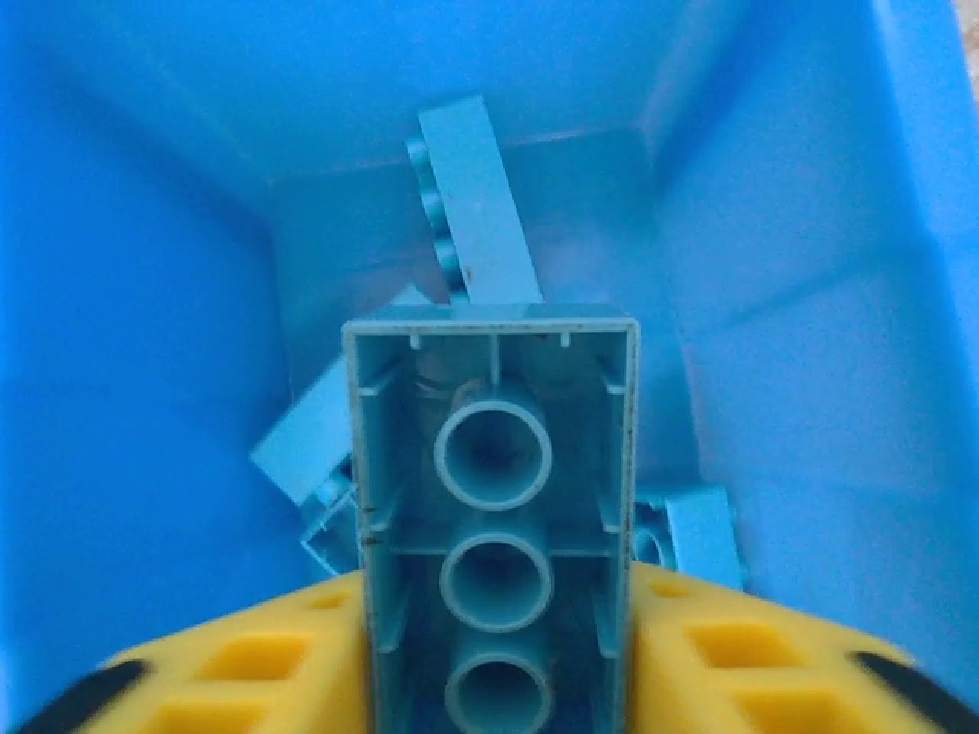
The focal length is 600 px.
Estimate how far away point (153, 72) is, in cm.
12.9
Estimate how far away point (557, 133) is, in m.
0.19
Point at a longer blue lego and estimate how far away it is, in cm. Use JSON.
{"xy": [539, 649], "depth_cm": 7.5}
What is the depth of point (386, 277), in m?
0.19
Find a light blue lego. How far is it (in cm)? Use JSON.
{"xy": [467, 199], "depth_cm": 16.2}
